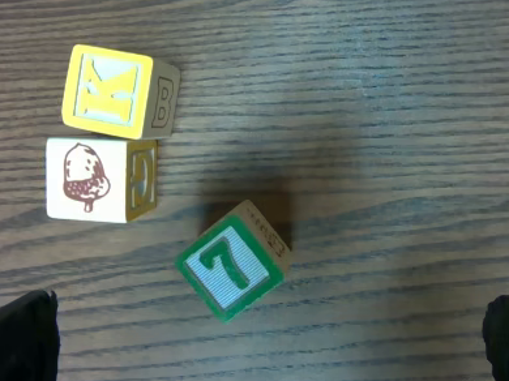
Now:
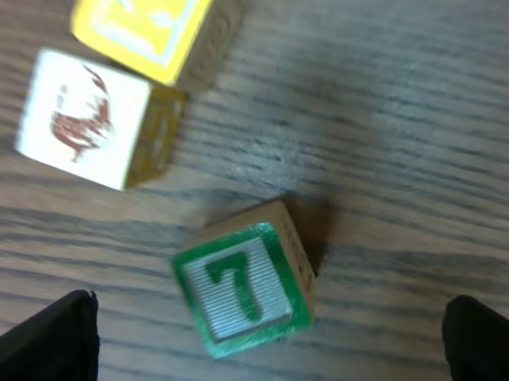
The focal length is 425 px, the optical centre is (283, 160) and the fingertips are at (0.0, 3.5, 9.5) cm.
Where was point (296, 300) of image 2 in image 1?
[269, 265]
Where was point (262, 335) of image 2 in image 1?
[253, 297]
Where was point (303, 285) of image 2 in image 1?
[273, 253]
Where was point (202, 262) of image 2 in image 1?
[197, 257]
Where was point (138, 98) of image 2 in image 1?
[121, 154]
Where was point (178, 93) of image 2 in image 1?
[150, 142]
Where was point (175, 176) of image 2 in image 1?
[166, 204]
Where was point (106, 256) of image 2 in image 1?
[130, 280]
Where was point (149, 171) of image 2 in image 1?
[144, 205]
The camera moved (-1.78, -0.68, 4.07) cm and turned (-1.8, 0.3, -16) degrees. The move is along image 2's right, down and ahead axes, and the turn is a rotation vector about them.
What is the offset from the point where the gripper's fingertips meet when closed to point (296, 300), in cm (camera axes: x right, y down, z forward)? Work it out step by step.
Match in image 1: (269, 265)
Lens distortion: small
Without the rotation = (269, 265) rotated by (1.8, -0.3, 16) degrees = (241, 243)
Parallax in y = 243 − 300 = -57 px
Pixels from centre = 243 − 160 = 83 px
Depth = (focal length × move down − pixels from centre × move ahead) ÷ parallax = (425 × (-0.68) − 83 × 4.07) ÷ (-57) = (-289 − 337.81) ÷ (-57) = -626.81 ÷ (-57) = 11.0 cm
Right of the camera = (x − centre x) × depth ÷ focal length = (296 − 283) × 11.0 ÷ 425 = 0.3 cm
Down from the camera = (y − centre y) × depth ÷ focal length = (300 − 160) × 11.0 ÷ 425 = 3.6 cm
Offset = (right, down, depth) − fingertips = (0.3, 3.6, 11.0) − (0.0, 3.5, 9.5) = (0.3, 0.1, 1.5) cm
Between the fingers? maybe
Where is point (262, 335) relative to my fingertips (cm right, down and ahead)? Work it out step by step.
Match in image 1: (253, 297)
Lens distortion: small
Without the rotation = (253, 297) rotated by (1.8, -0.3, 16) degrees = (217, 269)
Parallax in y = 269 − 335 = -66 px
Pixels from centre = 269 − 160 = 109 px
Depth = (focal length × move down − pixels from centre × move ahead) ÷ parallax = (425 × (-0.68) − 109 × 4.07) ÷ (-66) = (-289 − 443.63) ÷ (-66) = -732.63 ÷ (-66) = 11.1 cm
Right of the camera = (x − centre x) × depth ÷ focal length = (262 − 283) × 11.1 ÷ 425 = -0.5 cm
Down from the camera = (y − centre y) × depth ÷ focal length = (335 − 160) × 11.1 ÷ 425 = 4.6 cm
Offset = (right, down, depth) − fingertips = (-0.5, 4.6, 11.1) − (0.0, 3.5, 9.5) = (-0.5, 1.1, 1.6) cm
Between the fingers? maybe
